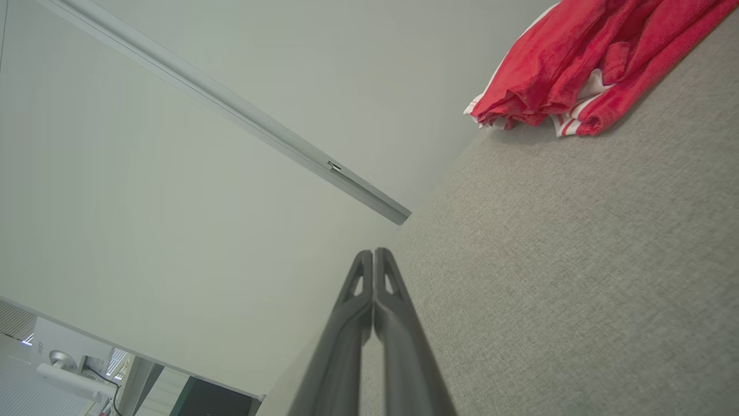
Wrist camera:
Q1. how much farther is pixel column 144, row 186 compared to pixel column 576, row 19
I need it in inches. A rough figure will do.
A1. 21 inches

Q2. Not the pixel distance, the real one: how far is pixel column 108, row 310 from pixel column 527, row 107, in inches? A rough figure will do.
A2. 51 inches

Q3. How far apart, point to point, are pixel column 144, row 186 and pixel column 320, row 130, in inches? A rough figure will do.
A3. 20 inches

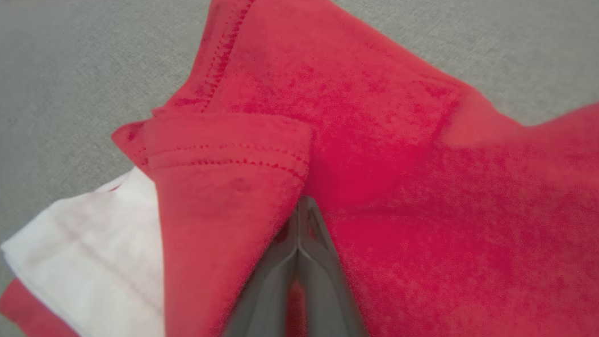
Q4. how much farther is pixel column 18, row 94 compared to pixel column 551, row 40
I need it in inches. A rough figure will do.
A4. 2 inches

Q5. Not the pixel distance, the real one: how far is pixel column 57, row 86 from pixel column 481, row 74, in inches? A rough figure will do.
A5. 10 inches

Q6. How far apart, point to point, are pixel column 551, row 40 and pixel column 163, row 91, in inches? A rough figure will do.
A6. 8 inches

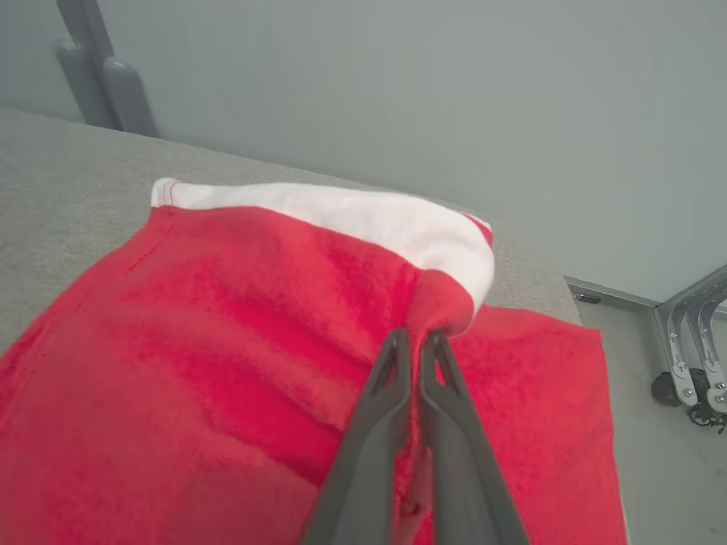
Q7. how much farther is pixel column 720, row 273 compared to pixel column 119, row 227
I need it in inches. A rough figure will do.
A7. 14 inches

Q8. Not the pixel distance, the real one: how far is pixel column 560, row 172 from pixel column 578, row 392, in inches? A rough figure will do.
A8. 17 inches

Q9. How far apart, point to point, are pixel column 720, row 273 and pixel column 275, row 335, in inches? A rough figure will do.
A9. 31 inches

